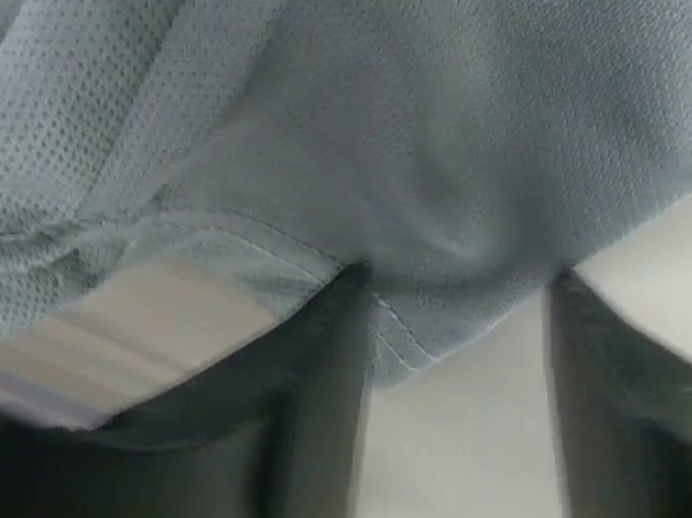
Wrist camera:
Operator: Depth of the spot at pixel (276, 271) minus depth of the spot at pixel (315, 12), in millimetres?
Robot: 47 millimetres
Operator: How far from the camera would you say the spot at pixel (197, 62) is, in millimetres?
Robot: 120 millimetres
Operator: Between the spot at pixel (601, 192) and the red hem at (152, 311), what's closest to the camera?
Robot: I can't find the red hem in this picture.
